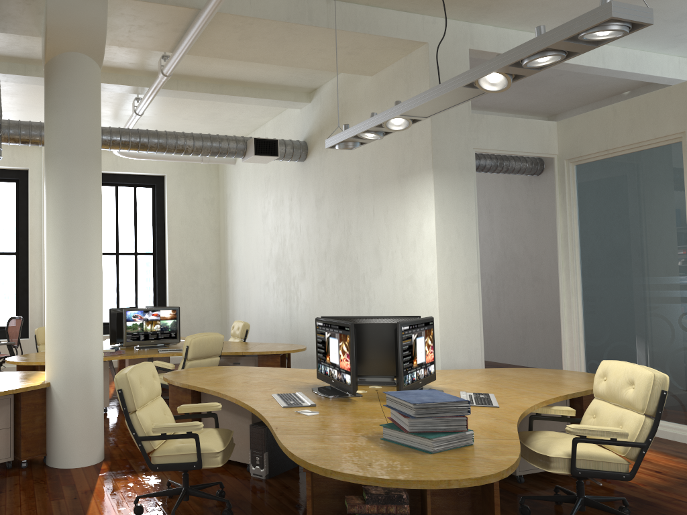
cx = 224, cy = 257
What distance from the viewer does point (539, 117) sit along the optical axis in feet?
34.2

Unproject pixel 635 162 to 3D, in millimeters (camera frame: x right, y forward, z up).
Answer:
(4244, 6143, 980)

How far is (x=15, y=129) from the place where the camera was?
24.9ft

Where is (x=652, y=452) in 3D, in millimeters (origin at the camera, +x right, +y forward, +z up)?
(3843, 5345, -1751)

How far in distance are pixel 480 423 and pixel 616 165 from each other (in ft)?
14.5

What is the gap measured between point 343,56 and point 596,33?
3.74m

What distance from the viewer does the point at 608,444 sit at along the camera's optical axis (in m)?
3.53

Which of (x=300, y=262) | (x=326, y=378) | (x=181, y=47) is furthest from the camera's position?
(x=300, y=262)

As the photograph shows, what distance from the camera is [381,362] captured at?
4.84 meters

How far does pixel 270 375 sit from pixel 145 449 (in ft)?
6.04

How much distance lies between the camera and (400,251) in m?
6.84

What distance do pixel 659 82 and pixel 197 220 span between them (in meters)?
8.08

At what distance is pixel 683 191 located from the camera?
5.71m

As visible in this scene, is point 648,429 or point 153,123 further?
point 153,123

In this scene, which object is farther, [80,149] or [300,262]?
[300,262]

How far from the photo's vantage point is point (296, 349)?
7.64 m

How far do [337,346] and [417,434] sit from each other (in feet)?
4.92

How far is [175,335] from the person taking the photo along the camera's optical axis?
834cm

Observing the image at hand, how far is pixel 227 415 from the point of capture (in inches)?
203

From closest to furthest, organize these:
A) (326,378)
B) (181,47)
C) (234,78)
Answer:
1. (326,378)
2. (181,47)
3. (234,78)

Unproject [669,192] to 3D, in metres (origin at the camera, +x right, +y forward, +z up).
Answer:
(4.36, 5.83, 0.64)

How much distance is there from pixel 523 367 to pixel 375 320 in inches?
293

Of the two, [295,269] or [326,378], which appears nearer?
[326,378]
